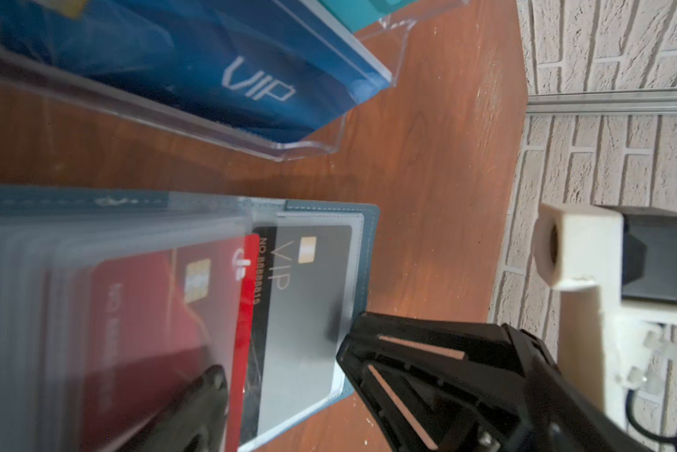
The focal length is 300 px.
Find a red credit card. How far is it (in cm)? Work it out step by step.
Position in the image: (164, 297)
Endpoints: (86, 342), (232, 349)
Size in the image = √((232 - 86)² + (349 - 342)²) = 146 px
Real size ≈ 4.0 cm
Distance from the camera = focal length · real size / size in the image = 300 · 4.0 / 146 = 8.2 cm
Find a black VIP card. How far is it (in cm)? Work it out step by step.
Position in the image: (303, 265)
Endpoints: (294, 415), (306, 226)
Size in the image = √((306 - 294)² + (415 - 226)²) = 189 px
Real size ≈ 8.0 cm
Distance from the camera = focal length · real size / size in the image = 300 · 8.0 / 189 = 12.7 cm
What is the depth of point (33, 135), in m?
0.07
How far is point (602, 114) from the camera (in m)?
0.66
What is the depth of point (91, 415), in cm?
6.7
